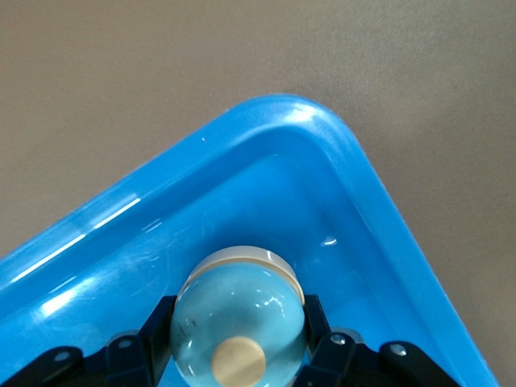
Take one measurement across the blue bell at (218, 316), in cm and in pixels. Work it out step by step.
Real span ≈ 5.4 cm
Edges: (172, 316), (304, 316)
Span in the image = 304 - 172 = 132 px
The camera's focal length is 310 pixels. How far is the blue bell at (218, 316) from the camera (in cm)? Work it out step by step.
Depth = focal length × real span / span in the image = 310 × 5.4 / 132 = 12.7 cm
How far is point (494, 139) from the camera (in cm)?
15.7
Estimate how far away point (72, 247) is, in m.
0.136
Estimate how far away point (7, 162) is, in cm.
16.8
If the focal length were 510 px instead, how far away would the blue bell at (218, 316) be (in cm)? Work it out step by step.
Depth = focal length × real span / span in the image = 510 × 5.4 / 132 = 20.9 cm
